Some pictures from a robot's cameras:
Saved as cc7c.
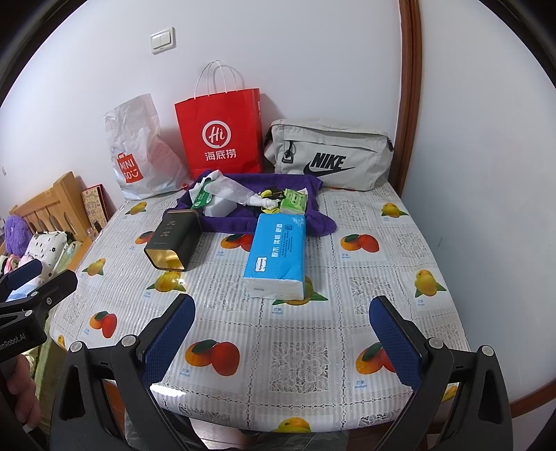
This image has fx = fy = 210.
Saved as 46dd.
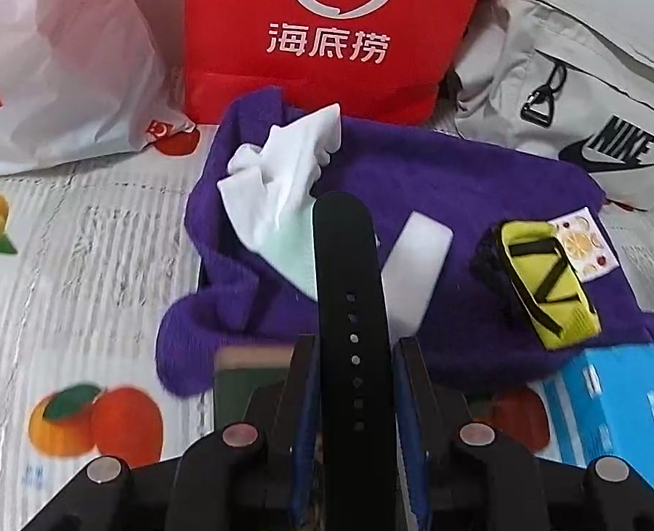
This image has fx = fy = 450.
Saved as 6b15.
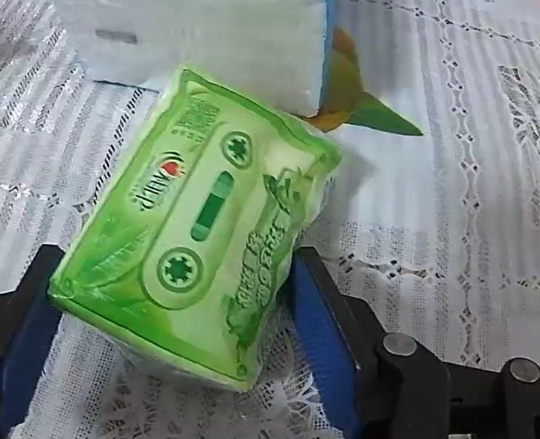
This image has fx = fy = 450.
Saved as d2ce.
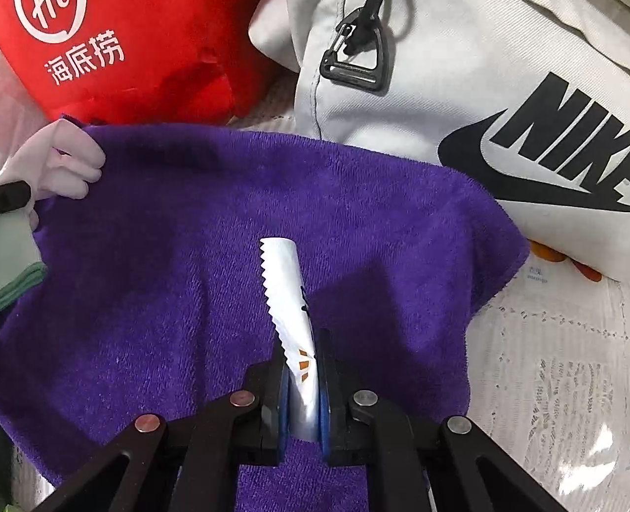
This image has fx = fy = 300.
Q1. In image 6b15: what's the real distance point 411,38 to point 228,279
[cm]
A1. 13.6 cm

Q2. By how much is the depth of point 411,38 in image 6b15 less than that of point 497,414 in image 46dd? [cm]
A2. 9.1 cm

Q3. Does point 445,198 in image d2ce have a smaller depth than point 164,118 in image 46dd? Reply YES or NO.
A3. YES

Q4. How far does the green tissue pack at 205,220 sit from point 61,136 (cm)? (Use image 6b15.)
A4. 7.7 cm

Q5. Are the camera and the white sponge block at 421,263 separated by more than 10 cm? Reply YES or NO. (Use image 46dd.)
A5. YES

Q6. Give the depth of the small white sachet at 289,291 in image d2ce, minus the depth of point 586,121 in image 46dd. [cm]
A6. -25.4 cm

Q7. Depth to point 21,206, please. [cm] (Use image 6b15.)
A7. 13.3 cm

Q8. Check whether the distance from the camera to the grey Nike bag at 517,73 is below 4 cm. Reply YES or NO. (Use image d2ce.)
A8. NO

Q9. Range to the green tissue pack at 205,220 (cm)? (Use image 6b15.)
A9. 10.3 cm

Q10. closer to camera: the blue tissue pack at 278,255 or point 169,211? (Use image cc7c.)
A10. the blue tissue pack at 278,255

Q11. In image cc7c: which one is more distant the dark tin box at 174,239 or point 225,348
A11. the dark tin box at 174,239

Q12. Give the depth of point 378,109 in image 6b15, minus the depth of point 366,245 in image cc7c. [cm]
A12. -25.8 cm

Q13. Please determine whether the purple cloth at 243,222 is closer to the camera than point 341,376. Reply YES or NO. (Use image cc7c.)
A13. NO

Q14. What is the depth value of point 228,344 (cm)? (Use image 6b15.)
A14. 10.0 cm

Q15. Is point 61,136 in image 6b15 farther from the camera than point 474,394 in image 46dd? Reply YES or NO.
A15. NO

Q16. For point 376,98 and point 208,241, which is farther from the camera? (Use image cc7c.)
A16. point 376,98

